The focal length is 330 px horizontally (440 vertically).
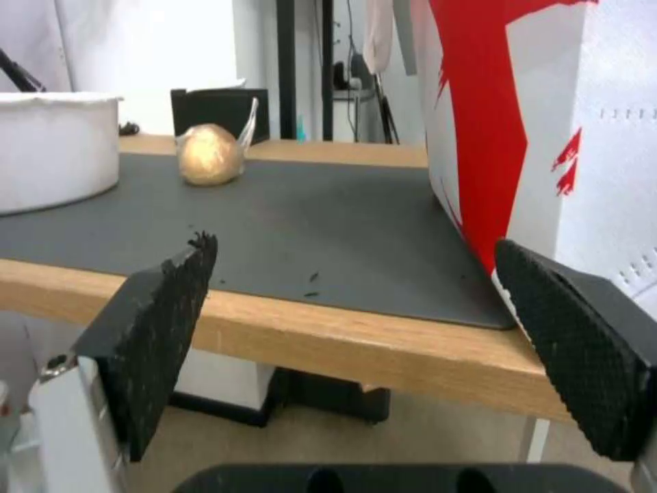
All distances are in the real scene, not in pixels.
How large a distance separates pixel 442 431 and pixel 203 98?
1.082m

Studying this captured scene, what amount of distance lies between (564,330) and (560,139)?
4.69 inches

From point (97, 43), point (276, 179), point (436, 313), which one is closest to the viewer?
point (436, 313)

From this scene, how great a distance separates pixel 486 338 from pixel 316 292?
127mm

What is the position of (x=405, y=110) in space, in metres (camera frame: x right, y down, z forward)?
(0.689, -0.934, 3.003)

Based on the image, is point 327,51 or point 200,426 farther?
point 327,51

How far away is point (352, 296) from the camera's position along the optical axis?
266mm

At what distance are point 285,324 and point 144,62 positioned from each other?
95.9cm

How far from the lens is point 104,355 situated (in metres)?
0.071

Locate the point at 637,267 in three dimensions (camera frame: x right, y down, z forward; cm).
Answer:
(16.9, 0.7, 18.2)

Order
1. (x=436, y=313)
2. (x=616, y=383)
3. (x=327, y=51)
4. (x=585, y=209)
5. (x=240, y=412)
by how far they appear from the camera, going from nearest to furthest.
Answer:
(x=616, y=383)
(x=585, y=209)
(x=436, y=313)
(x=240, y=412)
(x=327, y=51)

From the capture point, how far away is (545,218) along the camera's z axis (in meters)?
0.185

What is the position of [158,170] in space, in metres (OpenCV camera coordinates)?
(-0.297, -0.104, 0.584)

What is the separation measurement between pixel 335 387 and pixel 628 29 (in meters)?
1.178

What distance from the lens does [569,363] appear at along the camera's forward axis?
8.6 centimetres

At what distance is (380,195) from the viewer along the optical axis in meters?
0.462

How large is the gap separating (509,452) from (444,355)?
3.666 feet

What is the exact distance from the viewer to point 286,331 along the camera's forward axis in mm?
245

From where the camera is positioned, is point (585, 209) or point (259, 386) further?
point (259, 386)

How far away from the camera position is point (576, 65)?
16.2 cm

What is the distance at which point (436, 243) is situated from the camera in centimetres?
34.0

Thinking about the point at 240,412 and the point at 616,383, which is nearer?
the point at 616,383

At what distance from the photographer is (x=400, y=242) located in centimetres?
34.4
